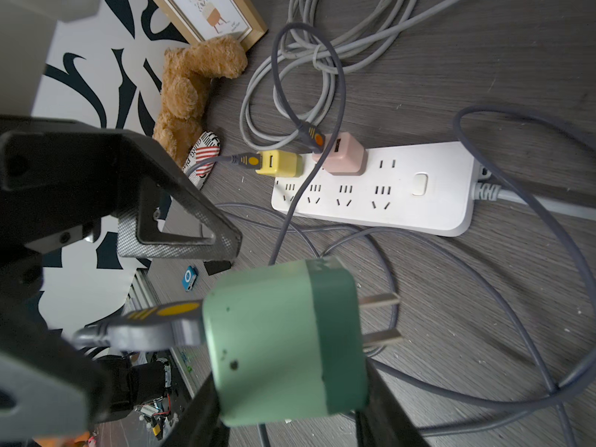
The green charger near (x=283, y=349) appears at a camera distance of 7 centimetres.
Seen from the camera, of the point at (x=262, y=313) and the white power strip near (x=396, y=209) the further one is the white power strip near (x=396, y=209).
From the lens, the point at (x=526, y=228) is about 20 centimetres away.
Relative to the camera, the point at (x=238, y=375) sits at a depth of 7 centimetres.
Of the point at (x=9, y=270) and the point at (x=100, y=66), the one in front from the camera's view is the point at (x=9, y=270).
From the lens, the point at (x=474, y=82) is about 24 centimetres away.
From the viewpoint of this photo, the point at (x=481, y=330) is 21 centimetres away.
